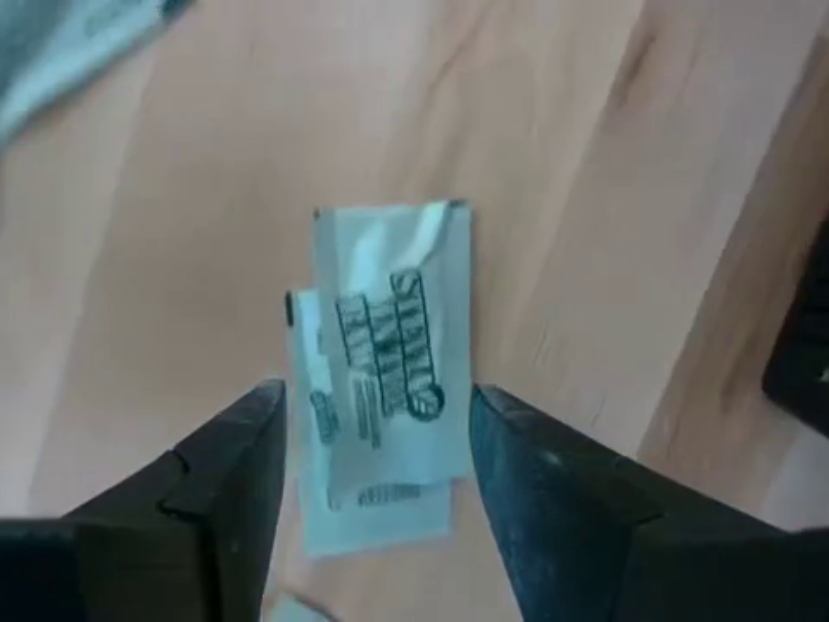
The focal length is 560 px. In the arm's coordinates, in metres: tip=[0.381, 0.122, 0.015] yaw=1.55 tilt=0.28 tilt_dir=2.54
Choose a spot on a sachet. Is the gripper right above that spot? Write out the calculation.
Sachet: at (382, 374)
Spot straight below the gripper: (371, 395)
Error right in the picture ≈ 0.002 m
Error up in the picture ≈ 0.005 m
Picture right, in the arm's axes = (cos(yaw), sin(yaw)) = (cos(1.55), sin(1.55)) = (0.021, 1.000)
Picture up, in the arm's axes = (-sin(yaw), cos(yaw)) = (-1.000, 0.021)
Move = error right * picture right + error up * picture up = 0.002 * (0.021, 1.000) + 0.005 * (-1.000, 0.021) = (-0.005, 0.002) m
Target = tip + move = (0.381, 0.122) + (-0.005, 0.002) = (0.376, 0.124) m
Length of the move = sqrt((-0.005)^2 + 0.002^2) = 0.005 m
Lined up (within 0.02 m)? 0.005 < 0.02, so yes
